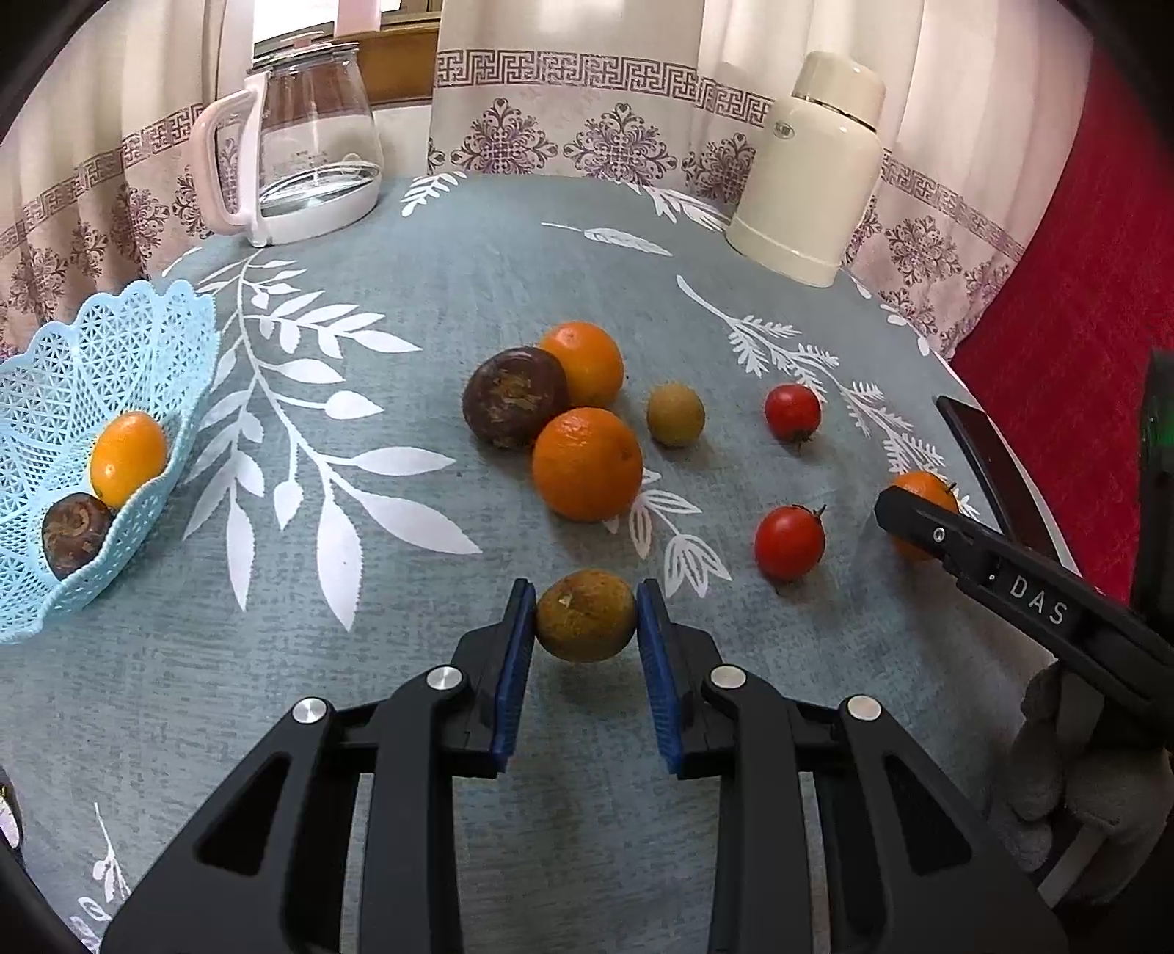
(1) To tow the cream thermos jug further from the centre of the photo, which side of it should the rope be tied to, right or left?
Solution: Right
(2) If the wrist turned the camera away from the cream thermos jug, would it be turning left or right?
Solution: Left
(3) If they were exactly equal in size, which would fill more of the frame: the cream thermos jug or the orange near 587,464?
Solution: The orange
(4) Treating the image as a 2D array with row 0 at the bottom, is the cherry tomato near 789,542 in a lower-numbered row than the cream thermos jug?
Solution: Yes
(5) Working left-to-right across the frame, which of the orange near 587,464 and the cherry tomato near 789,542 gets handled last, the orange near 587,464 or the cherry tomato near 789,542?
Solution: The cherry tomato
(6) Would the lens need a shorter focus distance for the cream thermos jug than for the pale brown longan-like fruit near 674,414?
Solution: No
